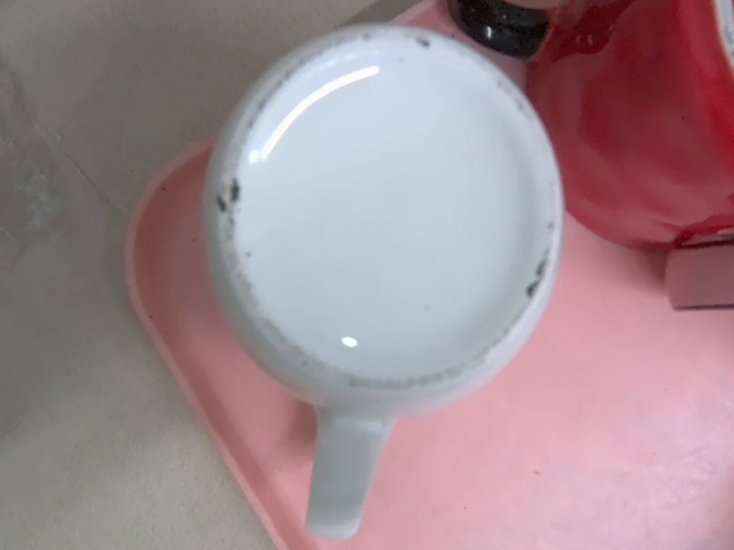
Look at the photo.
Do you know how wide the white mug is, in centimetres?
6cm
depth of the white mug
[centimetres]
9cm
